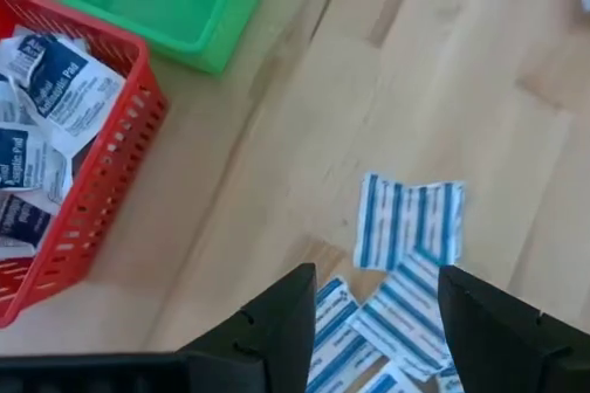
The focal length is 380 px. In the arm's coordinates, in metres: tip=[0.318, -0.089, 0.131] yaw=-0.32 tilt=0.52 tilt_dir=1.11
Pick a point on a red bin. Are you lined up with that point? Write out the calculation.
Red bin: pixel (38, 152)
Spot straight below the gripper: (347, 278)
Error right in the picture ≈ -0.156 m
Error up in the picture ≈ 0.062 m
Picture right, in the arm's axes = (cos(yaw), sin(yaw)) = (cos(-0.32), sin(-0.32)) = (0.949, -0.315)
Picture up, in the arm's axes = (-sin(yaw), cos(yaw)) = (0.315, 0.949)
Move = error right × picture right + error up × picture up = -0.156 × (0.949, -0.315) + 0.062 × (0.315, 0.949) = (-0.129, 0.108) m
Target = tip + move = (0.318, -0.089) + (-0.129, 0.108) = (0.189, 0.019) m
Distance to move = √((-0.129)² + 0.108²) = 0.168 m
Lined up (within 0.02 m)? 0.168 ≥ 0.02, so no
